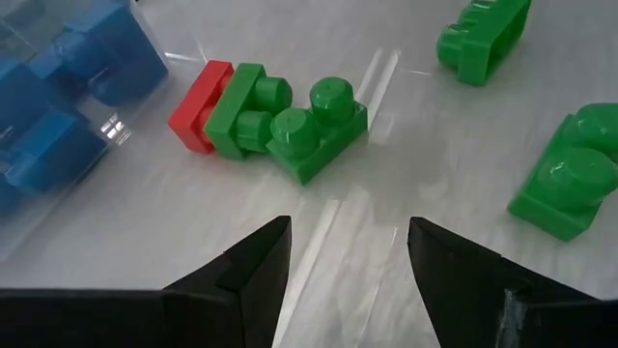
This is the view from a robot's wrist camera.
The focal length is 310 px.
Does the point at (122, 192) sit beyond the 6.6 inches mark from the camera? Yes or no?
yes
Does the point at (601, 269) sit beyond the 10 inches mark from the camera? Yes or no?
no
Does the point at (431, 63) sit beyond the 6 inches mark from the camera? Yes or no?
yes
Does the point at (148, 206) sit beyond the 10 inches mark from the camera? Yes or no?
no
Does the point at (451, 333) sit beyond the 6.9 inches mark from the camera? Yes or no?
no
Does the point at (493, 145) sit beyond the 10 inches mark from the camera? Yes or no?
no
